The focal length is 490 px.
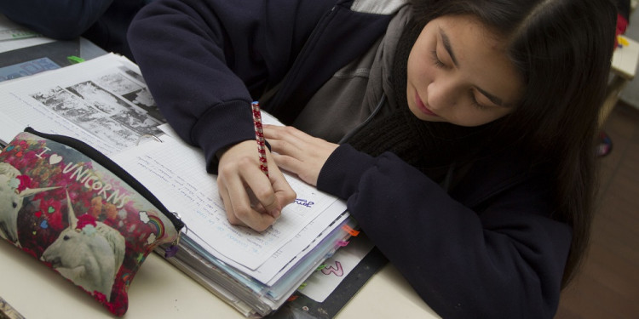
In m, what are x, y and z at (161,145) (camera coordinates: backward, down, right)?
(-0.84, -0.02, -0.27)

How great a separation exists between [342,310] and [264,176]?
0.22m

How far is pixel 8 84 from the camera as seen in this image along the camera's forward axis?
0.88 meters

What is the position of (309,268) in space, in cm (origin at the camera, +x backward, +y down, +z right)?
(-71, 16, -1)

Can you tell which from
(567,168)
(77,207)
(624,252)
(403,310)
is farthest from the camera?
(624,252)

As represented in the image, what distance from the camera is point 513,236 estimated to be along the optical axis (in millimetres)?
831

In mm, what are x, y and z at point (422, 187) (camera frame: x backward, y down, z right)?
(-813, 46, 169)

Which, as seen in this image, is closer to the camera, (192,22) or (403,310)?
(403,310)

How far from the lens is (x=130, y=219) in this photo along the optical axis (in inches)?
23.6

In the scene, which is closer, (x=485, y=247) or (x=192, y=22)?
(x=485, y=247)

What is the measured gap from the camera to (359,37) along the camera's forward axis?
1008mm

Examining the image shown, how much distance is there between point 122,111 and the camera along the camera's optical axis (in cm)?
91

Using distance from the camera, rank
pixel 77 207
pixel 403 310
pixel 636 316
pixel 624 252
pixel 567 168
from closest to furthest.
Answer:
1. pixel 77 207
2. pixel 403 310
3. pixel 567 168
4. pixel 636 316
5. pixel 624 252

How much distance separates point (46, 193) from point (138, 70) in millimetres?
503

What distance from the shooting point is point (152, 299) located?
63 cm

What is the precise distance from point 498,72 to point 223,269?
1.64 feet

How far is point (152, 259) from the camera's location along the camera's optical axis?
69 centimetres

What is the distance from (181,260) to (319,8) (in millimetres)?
592

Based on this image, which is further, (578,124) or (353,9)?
(353,9)

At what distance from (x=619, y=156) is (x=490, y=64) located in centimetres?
305

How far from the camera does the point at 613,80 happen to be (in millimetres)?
2645

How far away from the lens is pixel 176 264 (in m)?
0.69

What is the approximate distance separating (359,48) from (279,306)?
22.5 inches
